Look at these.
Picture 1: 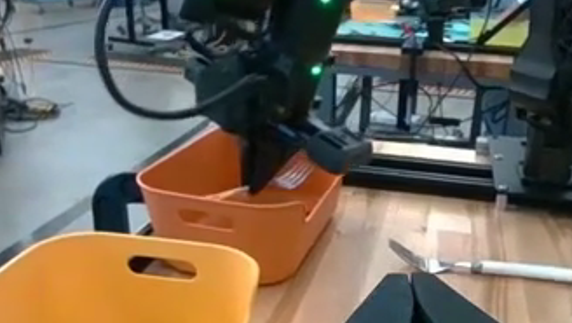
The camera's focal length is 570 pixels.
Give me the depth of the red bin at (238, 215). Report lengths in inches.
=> 17
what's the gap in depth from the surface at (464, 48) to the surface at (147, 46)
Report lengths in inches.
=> 145
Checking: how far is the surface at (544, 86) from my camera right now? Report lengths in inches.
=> 22
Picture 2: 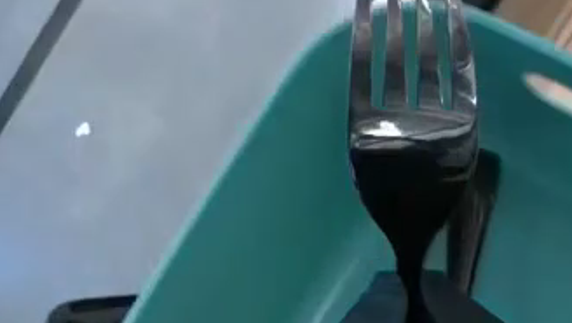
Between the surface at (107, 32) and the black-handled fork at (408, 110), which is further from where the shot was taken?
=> surface at (107, 32)
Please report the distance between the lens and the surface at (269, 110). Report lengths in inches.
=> 6
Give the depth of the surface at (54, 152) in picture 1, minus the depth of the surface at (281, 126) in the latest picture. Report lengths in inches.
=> 120
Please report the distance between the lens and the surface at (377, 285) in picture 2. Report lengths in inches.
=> 4
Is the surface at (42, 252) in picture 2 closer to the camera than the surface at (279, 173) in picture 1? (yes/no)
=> no
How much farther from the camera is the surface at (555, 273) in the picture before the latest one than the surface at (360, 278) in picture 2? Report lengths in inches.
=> 10
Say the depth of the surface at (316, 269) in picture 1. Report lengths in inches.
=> 19
